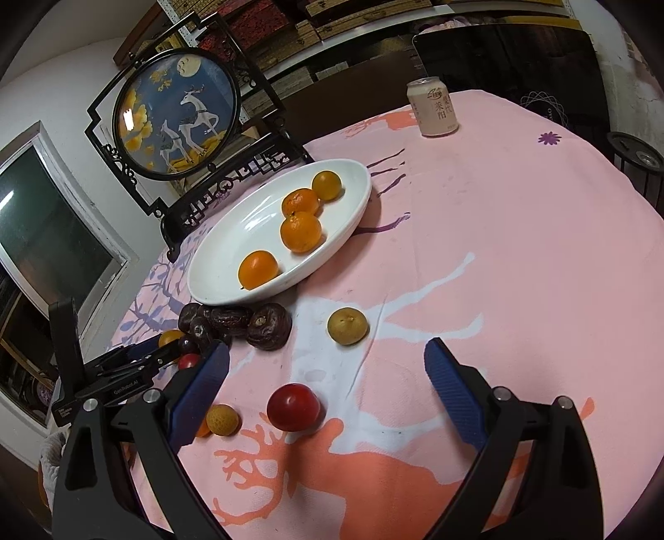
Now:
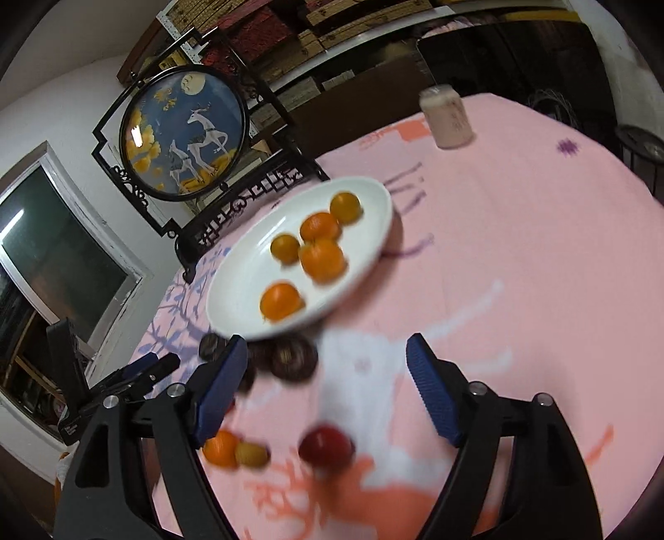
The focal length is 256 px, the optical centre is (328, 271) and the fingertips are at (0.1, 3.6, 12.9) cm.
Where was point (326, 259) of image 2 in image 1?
[304, 230]
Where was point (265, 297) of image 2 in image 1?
[243, 265]
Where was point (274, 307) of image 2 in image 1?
[251, 274]
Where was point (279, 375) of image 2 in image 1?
[253, 338]
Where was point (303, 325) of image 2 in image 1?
[278, 290]
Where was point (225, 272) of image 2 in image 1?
[207, 248]
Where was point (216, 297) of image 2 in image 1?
[197, 271]
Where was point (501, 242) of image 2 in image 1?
[476, 221]
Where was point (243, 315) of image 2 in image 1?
[223, 286]
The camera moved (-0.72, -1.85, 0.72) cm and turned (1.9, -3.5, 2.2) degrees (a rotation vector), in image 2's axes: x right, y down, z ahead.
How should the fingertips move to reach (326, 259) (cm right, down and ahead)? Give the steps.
In image 1: (304, 230)
Lens distortion: small
Without the rotation = (304, 230) rotated by (-1.9, 3.5, -2.2) degrees = (318, 239)
Shift in y = 239 - 259 = -20 px
Pixels from centre = 239 - 271 = -32 px
Depth = (focal length * move down - pixels from centre * move ahead) / shift = (256 * (-1.85) - (-32) * 0.72) / (-20) = (-473.6 - (-23.04)) / (-20) = -450.56 / (-20) = 22.5 cm
Right of the camera = (x - centre x) * depth / focal length = (326 - 328) * 22.5 / 256 = -0.2 cm
Down from the camera = (y - centre y) * depth / focal length = (259 - 271) * 22.5 / 256 = -1.1 cm
From the fingertips = (right, down, depth) - fingertips = (-0.2, -1.1, 22.5) - (0.1, 3.6, 12.9) = (-0.3, -4.7, 9.6) cm
Between the fingers? no
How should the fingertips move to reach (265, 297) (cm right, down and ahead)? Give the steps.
In image 1: (243, 265)
Lens distortion: small
Without the rotation = (243, 265) rotated by (-1.9, 3.5, -2.2) degrees = (260, 276)
Shift in y = 276 - 297 = -21 px
Pixels from centre = 276 - 271 = 5 px
Depth = (focal length * move down - pixels from centre * move ahead) / shift = (256 * (-1.85) - 5 * 0.72) / (-21) = (-473.6 - 3.6) / (-21) = -477.2 / (-21) = 22.7 cm
Right of the camera ≈ -5.8 cm
Down from the camera ≈ 2.4 cm
From the fingertips = (right, down, depth) - fingertips = (-5.8, 2.4, 22.7) - (0.1, 3.6, 12.9) = (-5.9, -1.2, 9.8) cm
Between the fingers? no
